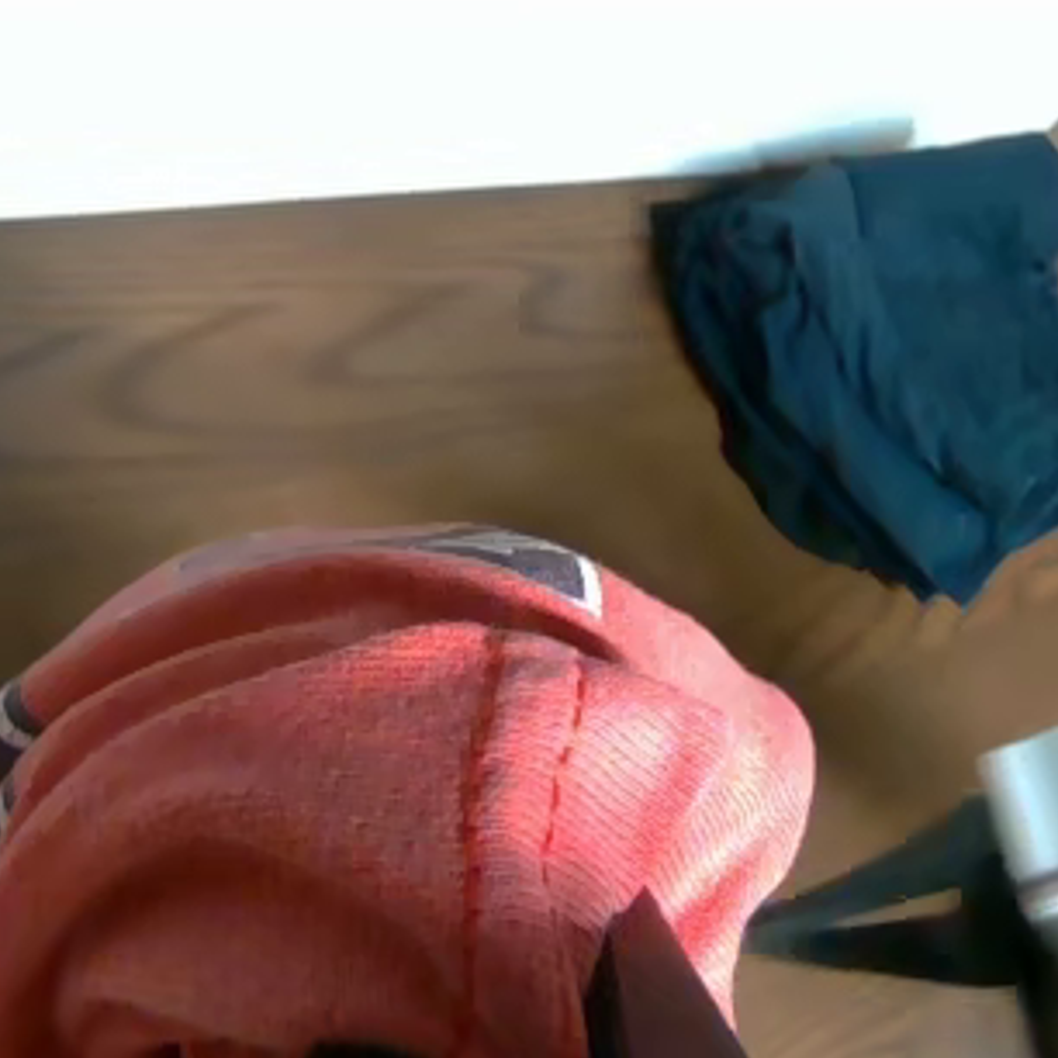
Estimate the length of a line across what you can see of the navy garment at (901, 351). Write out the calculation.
Real span: about 27.1 cm
Edge pixels: (844, 163), (976, 593)
Apparent span = sqrt((976 - 844)^2 + (593 - 163)^2) = 450 px
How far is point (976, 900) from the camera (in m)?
0.298
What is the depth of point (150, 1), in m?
0.457
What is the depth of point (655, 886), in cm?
8.3
